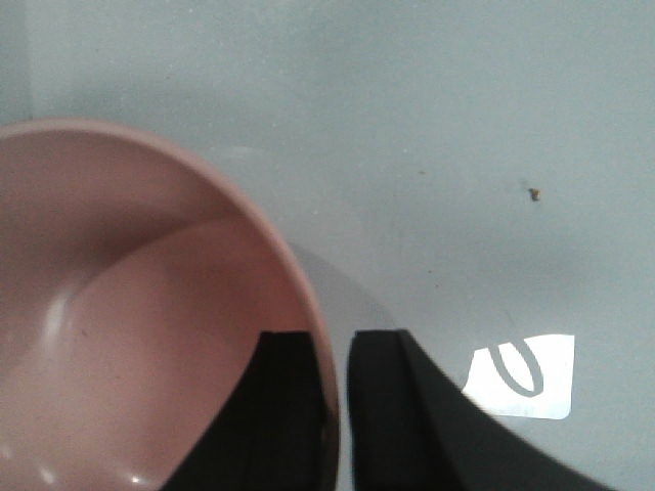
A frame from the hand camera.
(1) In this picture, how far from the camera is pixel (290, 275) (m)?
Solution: Close to 0.151 metres.
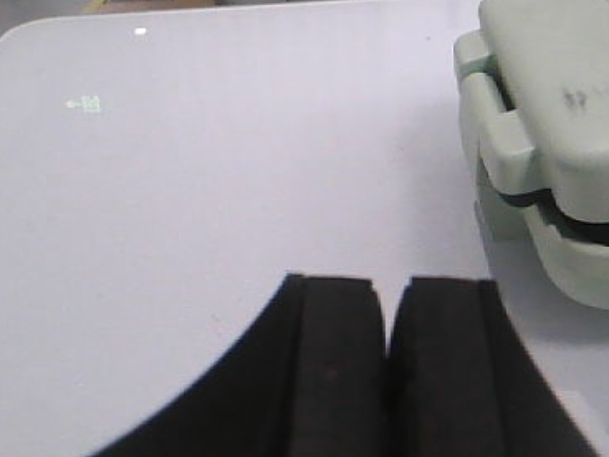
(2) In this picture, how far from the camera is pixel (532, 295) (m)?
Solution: Close to 0.411 metres.
